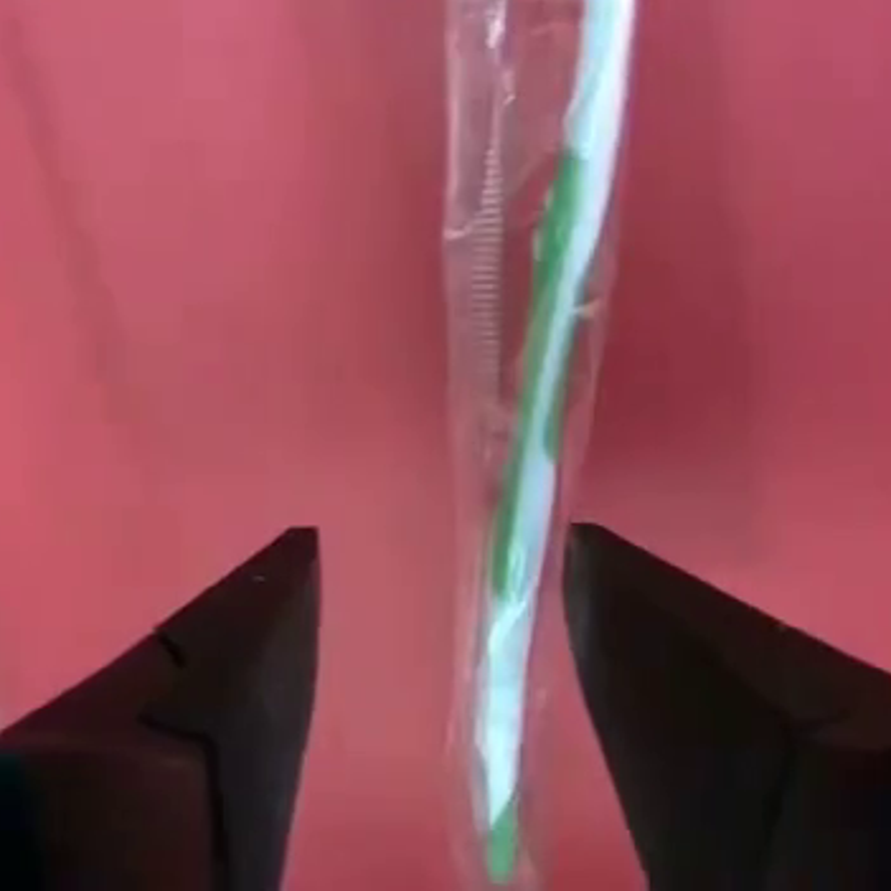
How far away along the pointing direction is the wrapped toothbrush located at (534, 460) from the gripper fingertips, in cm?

1.5 centimetres forward.

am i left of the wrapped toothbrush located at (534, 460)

Yes

